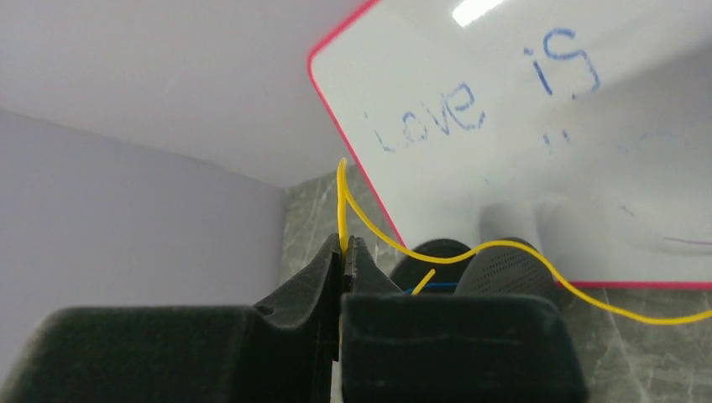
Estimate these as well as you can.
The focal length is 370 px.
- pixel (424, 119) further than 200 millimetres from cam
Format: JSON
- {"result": true}
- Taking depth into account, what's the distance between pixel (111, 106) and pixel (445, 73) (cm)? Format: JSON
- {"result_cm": 47.1}
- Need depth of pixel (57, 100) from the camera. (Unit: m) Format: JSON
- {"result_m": 0.495}
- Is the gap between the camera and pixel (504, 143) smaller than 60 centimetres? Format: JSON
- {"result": true}
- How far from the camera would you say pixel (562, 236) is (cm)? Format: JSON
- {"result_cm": 30.5}
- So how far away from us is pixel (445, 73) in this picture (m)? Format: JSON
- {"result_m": 0.295}
